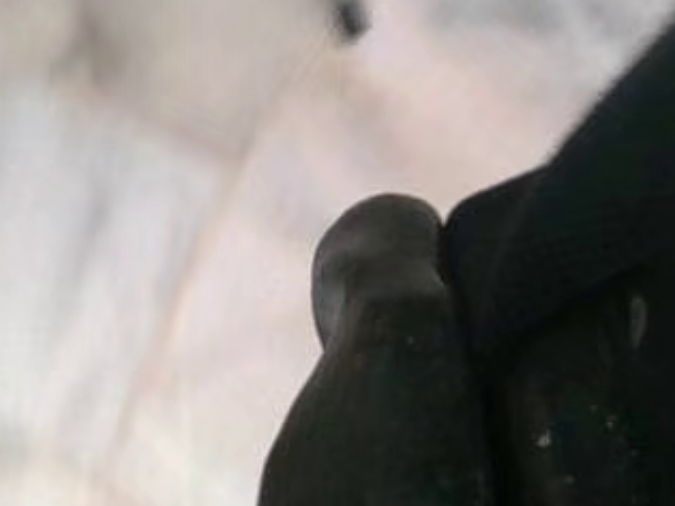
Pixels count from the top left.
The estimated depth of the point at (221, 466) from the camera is 28.2 inches.
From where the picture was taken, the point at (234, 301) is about 29.2 inches away.
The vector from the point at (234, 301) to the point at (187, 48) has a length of 9.5 inches.
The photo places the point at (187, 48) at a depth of 31.5 inches.
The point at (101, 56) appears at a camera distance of 32.1 inches.
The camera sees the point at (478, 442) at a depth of 2.4 inches.
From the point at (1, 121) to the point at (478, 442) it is 33.1 inches.
